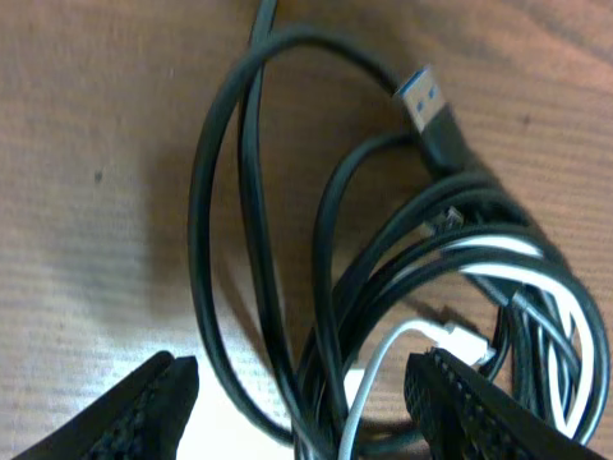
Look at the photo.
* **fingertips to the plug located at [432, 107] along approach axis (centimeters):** 6.1
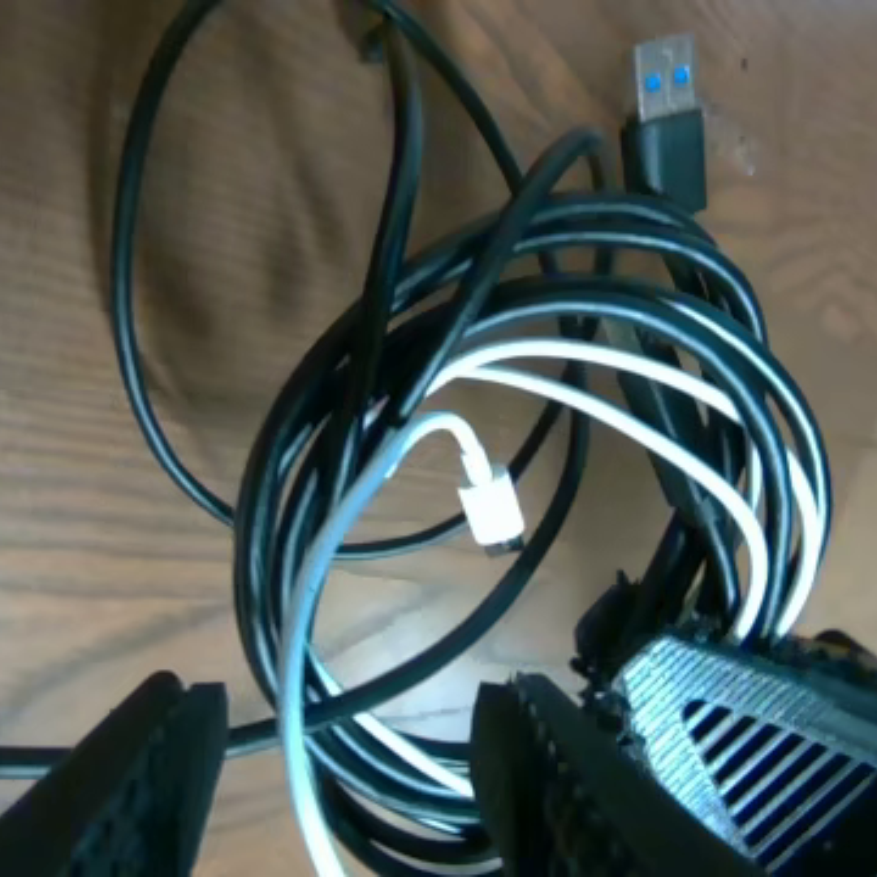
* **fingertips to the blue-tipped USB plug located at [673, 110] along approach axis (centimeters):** 26.7
